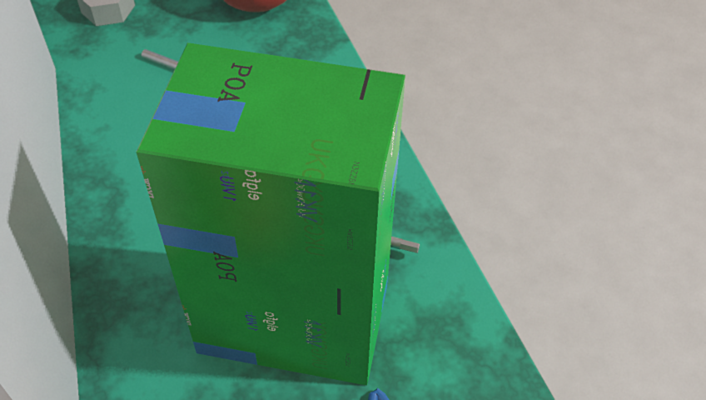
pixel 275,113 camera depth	31 cm.
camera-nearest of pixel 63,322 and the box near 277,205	The box near 277,205.
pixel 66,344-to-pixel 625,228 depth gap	121 cm.
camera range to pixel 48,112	49 cm.
